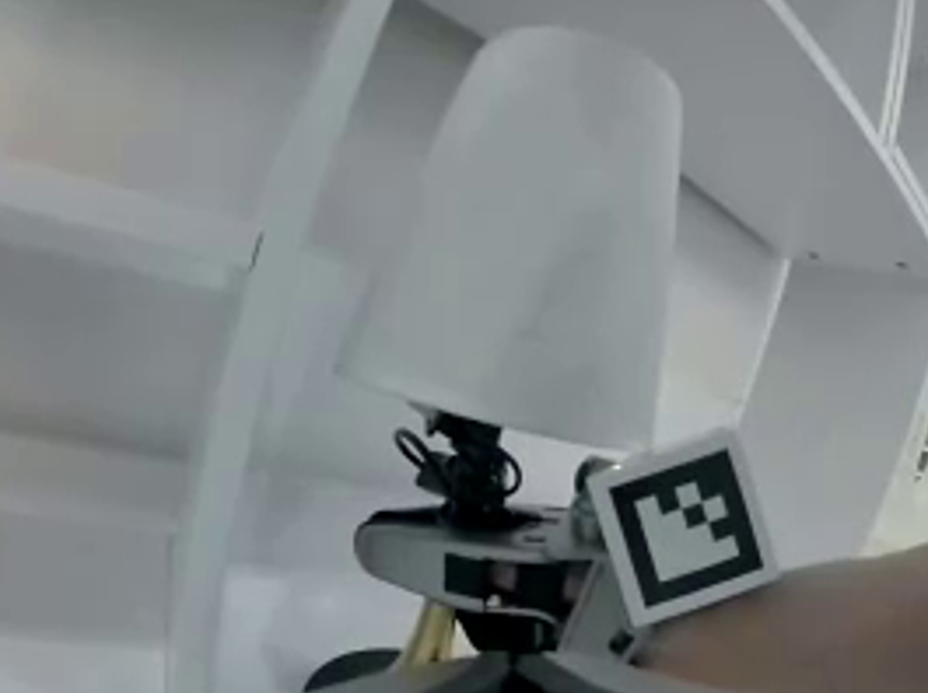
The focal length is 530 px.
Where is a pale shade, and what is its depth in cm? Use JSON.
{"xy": [520, 302], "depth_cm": 19.6}
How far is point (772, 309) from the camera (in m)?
0.747
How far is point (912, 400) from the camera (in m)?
0.576
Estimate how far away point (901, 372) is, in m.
0.590
